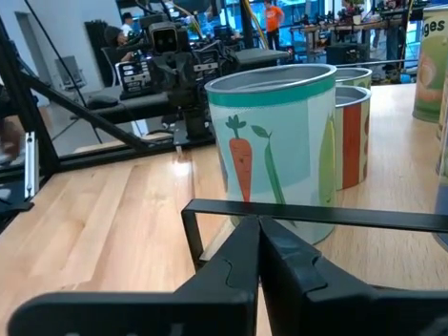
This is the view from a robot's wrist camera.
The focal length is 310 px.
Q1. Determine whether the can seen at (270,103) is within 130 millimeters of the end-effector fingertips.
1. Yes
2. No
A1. 1

